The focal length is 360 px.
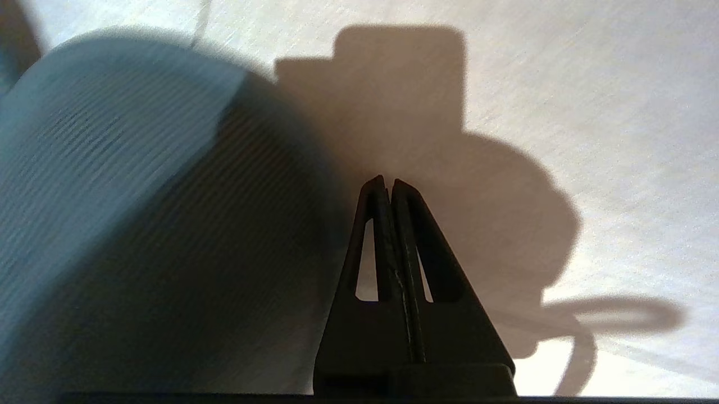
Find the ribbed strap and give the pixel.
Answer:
[113, 197]

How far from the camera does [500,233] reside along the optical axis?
4.73 inches

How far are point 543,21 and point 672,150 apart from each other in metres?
0.061

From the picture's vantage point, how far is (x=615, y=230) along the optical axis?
12.0 centimetres

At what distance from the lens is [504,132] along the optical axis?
0.372 ft

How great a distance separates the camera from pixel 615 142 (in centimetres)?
11.5

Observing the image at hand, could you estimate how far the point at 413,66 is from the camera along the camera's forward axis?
11.1cm

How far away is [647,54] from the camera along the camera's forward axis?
0.365ft

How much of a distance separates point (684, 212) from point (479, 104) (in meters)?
0.080

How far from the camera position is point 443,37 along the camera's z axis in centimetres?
10.8

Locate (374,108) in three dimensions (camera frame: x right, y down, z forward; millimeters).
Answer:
(4, -30, 116)

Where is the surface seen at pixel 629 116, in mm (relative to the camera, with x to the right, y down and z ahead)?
(86, -28, 114)

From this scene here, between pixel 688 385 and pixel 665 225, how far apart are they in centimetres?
6.2

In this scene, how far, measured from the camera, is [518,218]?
119mm

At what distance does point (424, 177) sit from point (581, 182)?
5.1 centimetres
